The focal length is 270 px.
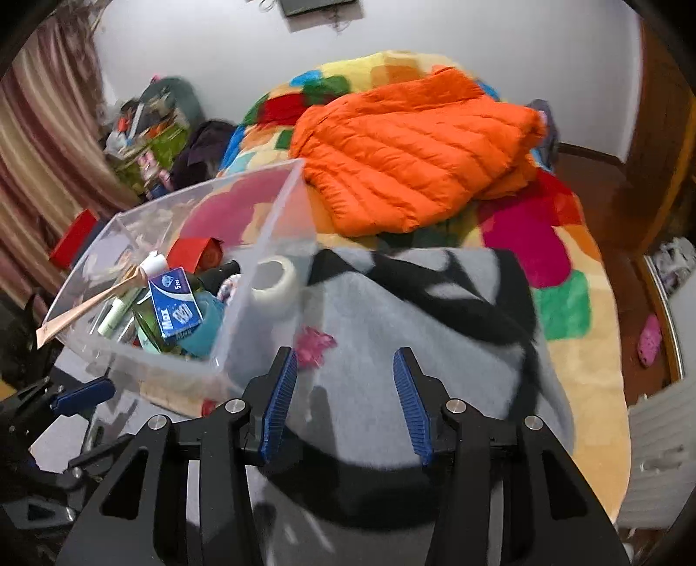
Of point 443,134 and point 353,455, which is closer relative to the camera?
point 353,455

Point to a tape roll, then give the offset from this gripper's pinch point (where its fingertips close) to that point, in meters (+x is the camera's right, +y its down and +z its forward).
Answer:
[276,279], offset (-0.035, -0.042, 0.008)

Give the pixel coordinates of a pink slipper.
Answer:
[650,338]

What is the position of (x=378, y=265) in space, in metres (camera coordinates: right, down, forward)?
(0.024, -0.016, 0.177)

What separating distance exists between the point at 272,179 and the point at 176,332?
0.130 meters

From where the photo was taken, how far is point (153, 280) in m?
0.147

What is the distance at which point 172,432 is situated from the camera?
0.203ft

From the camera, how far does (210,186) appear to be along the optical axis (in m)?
0.194

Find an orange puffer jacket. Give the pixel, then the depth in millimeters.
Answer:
(413, 166), 329 millimeters

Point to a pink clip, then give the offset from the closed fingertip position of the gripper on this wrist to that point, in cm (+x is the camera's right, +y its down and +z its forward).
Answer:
[313,344], offset (-1.8, -0.2, 3.3)

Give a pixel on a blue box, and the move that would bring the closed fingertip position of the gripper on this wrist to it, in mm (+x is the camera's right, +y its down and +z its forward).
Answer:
(176, 303), offset (-100, -28, 11)

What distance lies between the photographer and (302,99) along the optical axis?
598 millimetres

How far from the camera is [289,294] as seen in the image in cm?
15.5

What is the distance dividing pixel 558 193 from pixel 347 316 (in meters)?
0.483

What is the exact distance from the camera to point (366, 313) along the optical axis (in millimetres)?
159

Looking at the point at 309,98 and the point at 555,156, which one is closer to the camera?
the point at 309,98

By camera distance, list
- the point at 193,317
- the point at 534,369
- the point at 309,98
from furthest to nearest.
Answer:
1. the point at 309,98
2. the point at 193,317
3. the point at 534,369

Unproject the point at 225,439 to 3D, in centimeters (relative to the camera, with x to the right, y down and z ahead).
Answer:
(-3.2, 4.1, 6.0)

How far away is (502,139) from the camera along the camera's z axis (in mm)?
278

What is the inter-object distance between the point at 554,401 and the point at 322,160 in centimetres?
43.8

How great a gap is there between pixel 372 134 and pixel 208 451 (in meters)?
0.439

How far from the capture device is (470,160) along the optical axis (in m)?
0.293

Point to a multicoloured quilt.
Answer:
[561,261]
